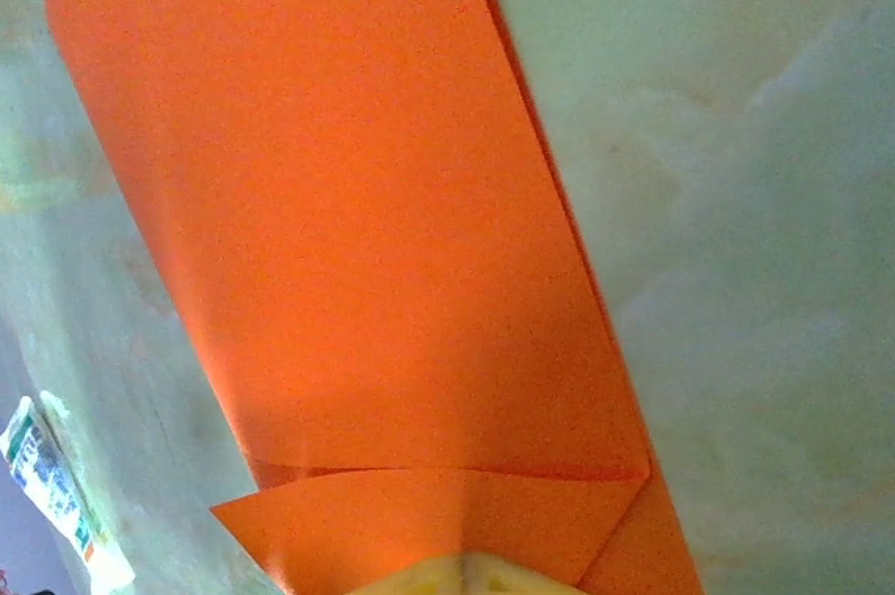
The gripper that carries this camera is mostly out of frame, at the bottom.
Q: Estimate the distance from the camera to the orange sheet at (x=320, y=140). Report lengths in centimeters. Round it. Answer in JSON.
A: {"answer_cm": 8}
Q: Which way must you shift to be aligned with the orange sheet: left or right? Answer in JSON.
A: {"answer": "left"}
